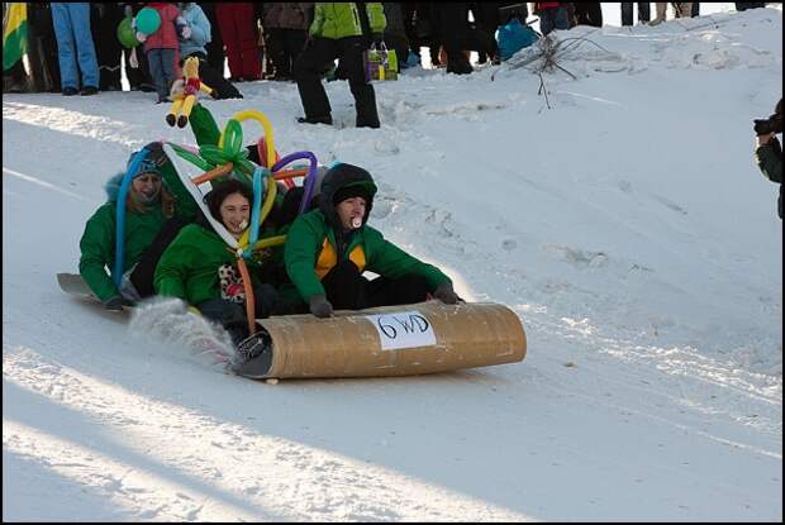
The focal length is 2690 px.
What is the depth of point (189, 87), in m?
14.555
